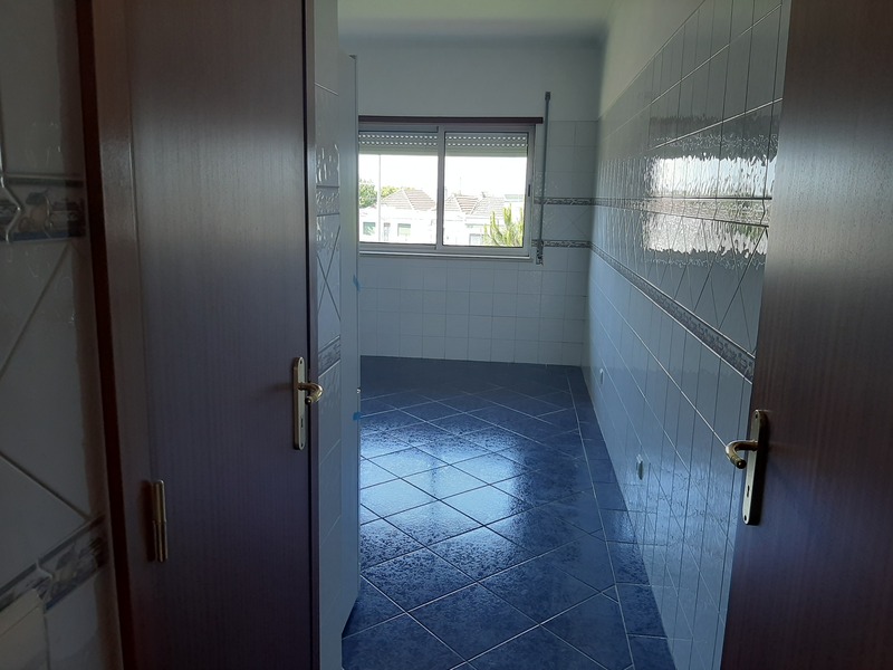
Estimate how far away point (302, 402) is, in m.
1.333
